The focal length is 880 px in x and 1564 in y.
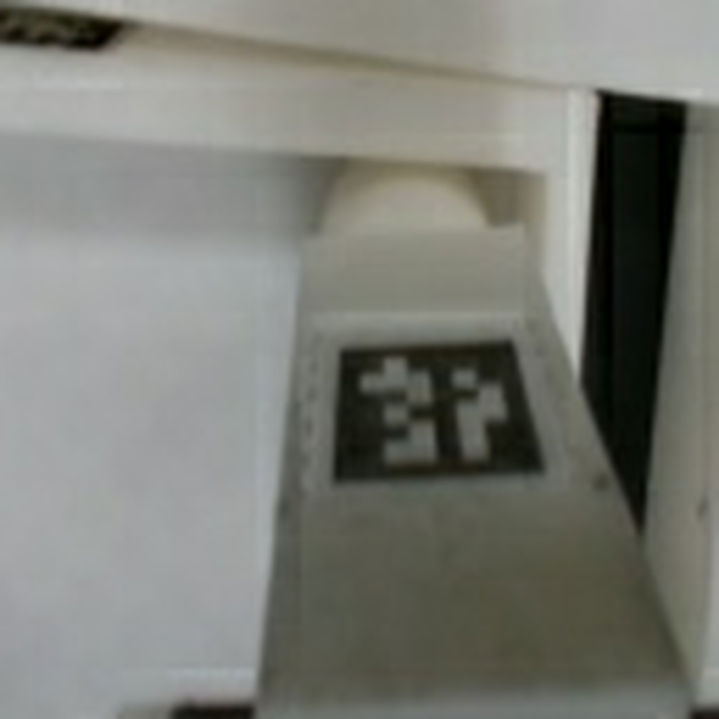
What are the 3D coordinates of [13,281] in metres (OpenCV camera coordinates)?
(-0.059, -0.008, 0.154)

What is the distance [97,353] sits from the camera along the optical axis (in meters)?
0.157

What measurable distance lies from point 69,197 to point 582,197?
0.280 ft

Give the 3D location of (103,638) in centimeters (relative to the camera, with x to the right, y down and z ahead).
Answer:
(-4.8, 2.9, 16.8)

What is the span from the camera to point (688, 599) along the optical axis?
0.141 metres

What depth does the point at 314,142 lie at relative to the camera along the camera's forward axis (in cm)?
12.5

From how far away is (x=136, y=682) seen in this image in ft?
0.557

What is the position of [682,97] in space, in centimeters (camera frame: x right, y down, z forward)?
(4.5, -2.1, 12.1)

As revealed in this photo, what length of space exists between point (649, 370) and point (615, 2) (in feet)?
0.175

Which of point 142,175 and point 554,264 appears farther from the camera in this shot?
point 142,175

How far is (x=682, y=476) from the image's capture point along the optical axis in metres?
0.145

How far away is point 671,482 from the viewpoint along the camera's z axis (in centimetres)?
15.0

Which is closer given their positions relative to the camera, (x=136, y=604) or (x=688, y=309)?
(x=688, y=309)

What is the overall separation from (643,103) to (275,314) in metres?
0.068

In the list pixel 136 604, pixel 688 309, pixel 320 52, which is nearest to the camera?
pixel 320 52

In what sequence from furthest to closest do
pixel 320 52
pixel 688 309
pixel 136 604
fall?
pixel 136 604, pixel 688 309, pixel 320 52

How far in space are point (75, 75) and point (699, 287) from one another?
98 mm

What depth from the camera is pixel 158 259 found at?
15.4 cm

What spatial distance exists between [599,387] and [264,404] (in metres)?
0.061

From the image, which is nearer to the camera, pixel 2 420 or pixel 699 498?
pixel 699 498

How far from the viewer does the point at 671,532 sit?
5.88 inches

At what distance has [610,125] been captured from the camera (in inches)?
5.95
